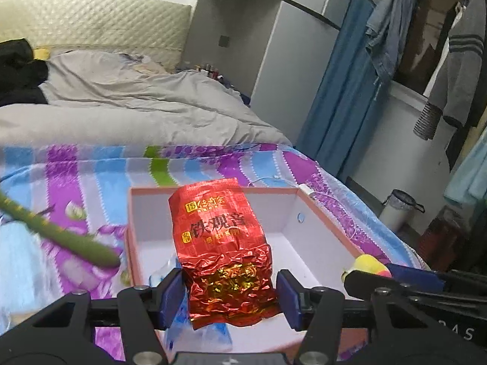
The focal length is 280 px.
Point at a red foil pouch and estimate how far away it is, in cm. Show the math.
Location: (224, 254)
Edges: (180, 262), (268, 245)
Apparent size = sqrt((268 - 180)^2 + (262 - 245)^2) = 90 px
Physical size: about 4.9 cm
Depth = focal length * physical size / apparent size = 280 * 4.9 / 90 = 15.2 cm
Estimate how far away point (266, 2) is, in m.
1.597
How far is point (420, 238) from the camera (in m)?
1.528
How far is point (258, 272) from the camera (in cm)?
14.7
